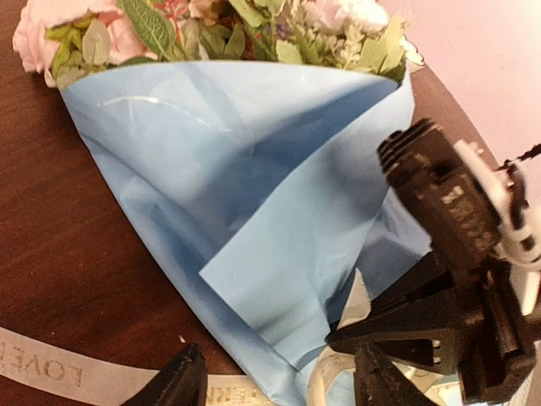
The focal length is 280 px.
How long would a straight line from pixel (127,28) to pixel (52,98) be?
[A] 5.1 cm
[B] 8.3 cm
B

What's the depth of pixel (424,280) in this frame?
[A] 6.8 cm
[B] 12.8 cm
B

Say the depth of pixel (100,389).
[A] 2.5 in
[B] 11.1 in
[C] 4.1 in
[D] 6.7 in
C

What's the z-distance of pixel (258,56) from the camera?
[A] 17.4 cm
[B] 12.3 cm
A

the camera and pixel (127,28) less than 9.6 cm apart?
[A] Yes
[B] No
B

